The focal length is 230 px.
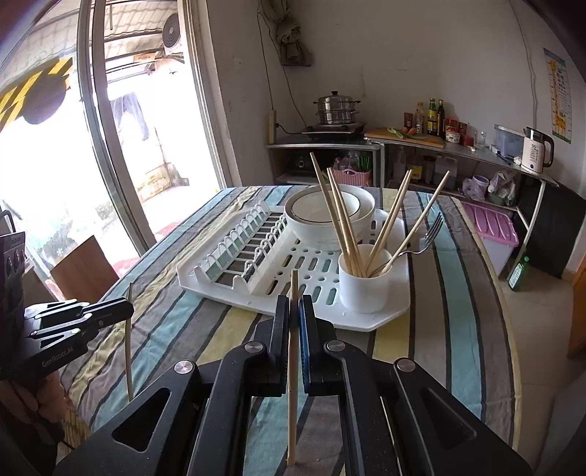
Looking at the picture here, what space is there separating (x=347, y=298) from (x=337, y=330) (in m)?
0.042

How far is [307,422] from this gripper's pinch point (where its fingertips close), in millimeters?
150

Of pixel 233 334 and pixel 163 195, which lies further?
pixel 163 195

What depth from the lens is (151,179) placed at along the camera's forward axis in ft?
10.244

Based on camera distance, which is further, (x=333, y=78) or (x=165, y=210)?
(x=165, y=210)

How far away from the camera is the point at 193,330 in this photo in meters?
0.289

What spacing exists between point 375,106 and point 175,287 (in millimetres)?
1588

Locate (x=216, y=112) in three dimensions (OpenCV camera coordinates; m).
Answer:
(-0.427, -0.759, 1.076)

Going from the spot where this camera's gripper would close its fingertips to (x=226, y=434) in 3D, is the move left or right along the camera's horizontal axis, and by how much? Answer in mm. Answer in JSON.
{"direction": "left", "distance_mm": 17}

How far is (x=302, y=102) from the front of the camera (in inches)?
59.28

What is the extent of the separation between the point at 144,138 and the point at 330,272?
276.3 centimetres

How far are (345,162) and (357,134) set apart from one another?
0.227 metres

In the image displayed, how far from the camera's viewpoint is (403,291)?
0.269 m

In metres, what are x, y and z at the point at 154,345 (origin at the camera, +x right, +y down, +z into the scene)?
(-0.204, 0.149, 0.269)

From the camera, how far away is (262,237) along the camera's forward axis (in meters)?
0.450

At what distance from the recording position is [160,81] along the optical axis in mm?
1986

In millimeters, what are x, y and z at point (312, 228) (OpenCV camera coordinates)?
(32, -25, 326)

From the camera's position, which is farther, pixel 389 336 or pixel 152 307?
pixel 152 307

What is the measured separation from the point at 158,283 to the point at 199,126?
3.752 feet

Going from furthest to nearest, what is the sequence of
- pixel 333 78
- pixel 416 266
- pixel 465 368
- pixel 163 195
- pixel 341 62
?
pixel 163 195, pixel 333 78, pixel 341 62, pixel 416 266, pixel 465 368

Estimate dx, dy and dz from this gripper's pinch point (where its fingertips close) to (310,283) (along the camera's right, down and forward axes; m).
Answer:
(0.028, 0.019, 0.199)

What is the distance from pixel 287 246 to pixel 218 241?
0.503 ft

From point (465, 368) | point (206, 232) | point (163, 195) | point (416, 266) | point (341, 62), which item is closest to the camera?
point (465, 368)

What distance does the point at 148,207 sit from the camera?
9.665 ft

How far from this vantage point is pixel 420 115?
3.634ft

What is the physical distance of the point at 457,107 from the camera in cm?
94.1

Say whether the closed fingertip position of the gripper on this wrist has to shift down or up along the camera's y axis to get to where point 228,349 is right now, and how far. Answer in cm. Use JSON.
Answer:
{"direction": "down", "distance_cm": 9.6}
